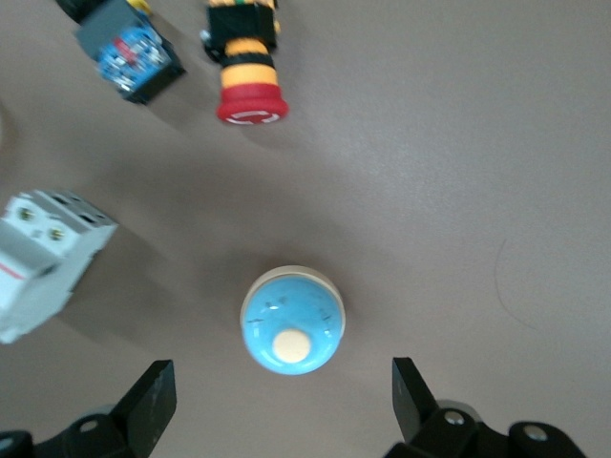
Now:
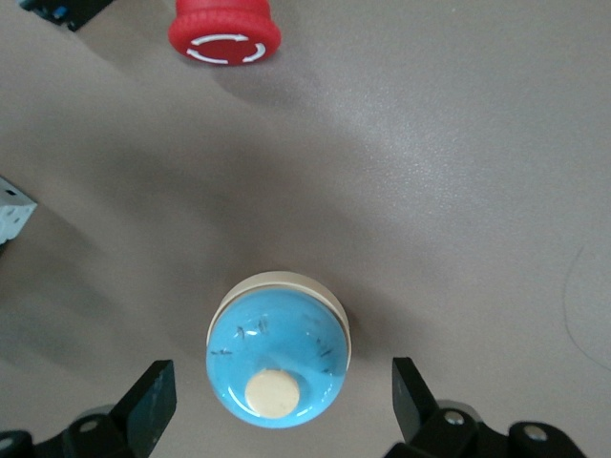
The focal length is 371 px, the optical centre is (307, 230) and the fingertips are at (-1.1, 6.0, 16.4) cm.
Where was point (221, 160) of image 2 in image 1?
[248, 188]
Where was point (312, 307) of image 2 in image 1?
[316, 288]
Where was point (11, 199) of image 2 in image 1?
[101, 221]
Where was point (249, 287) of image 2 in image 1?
[271, 276]
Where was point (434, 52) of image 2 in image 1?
[393, 110]
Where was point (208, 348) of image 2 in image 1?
[244, 319]
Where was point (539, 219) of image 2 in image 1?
[473, 221]
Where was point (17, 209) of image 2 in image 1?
[104, 228]
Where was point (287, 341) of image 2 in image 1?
[299, 310]
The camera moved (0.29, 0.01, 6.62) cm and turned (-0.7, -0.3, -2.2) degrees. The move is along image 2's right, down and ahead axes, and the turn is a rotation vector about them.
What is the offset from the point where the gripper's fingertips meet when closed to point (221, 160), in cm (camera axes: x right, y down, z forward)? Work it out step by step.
Same point in image 1: (248, 188)
Lens distortion: small
Without the rotation = (248, 188) rotated by (0.7, 0.3, 2.2) degrees = (252, 181)
Disparity in x = 252 - 221 = 31 px
Pixels from centre = 252 - 307 = -55 px
Depth = (focal length · move right - pixels from centre · move ahead) / disparity = (371 · 0.29 - (-55) · 6.62) / 31 = (107.59 - (-364.1)) / 31 = 471.69 / 31 = 15.2 cm
Right of the camera = (x - centre x) · depth / focal length = (221 - 307) · 15.2 / 371 = -3.5 cm
Down from the camera = (y - centre y) · depth / focal length = (160 - 230) · 15.2 / 371 = -2.9 cm
From the fingertips = (right, down, depth) - fingertips = (-3.5, -2.9, 15.2) - (-1.1, 6.0, 16.4) = (-2.4, -8.9, -1.2) cm
Between the fingers? no
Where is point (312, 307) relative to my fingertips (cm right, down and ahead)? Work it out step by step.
Same point in image 1: (316, 288)
Lens distortion: small
Without the rotation = (316, 288) rotated by (0.7, 0.3, 2.2) degrees = (316, 284)
Disparity in y = 284 - 307 = -23 px
Pixels from centre = 284 - 230 = 54 px
Depth = (focal length · move down - pixels from centre · move ahead) / disparity = (371 · 0.01 - 54 · 6.62) / (-23) = (3.71 - 357.48) / (-23) = -353.77 / (-23) = 15.4 cm
Right of the camera = (x - centre x) · depth / focal length = (312 - 307) · 15.4 / 371 = 0.2 cm
Down from the camera = (y - centre y) · depth / focal length = (307 - 230) · 15.4 / 371 = 3.2 cm
From the fingertips = (right, down, depth) - fingertips = (0.2, 3.2, 15.4) - (-1.1, 6.0, 16.4) = (1.3, -2.8, -1.0) cm
Between the fingers? no
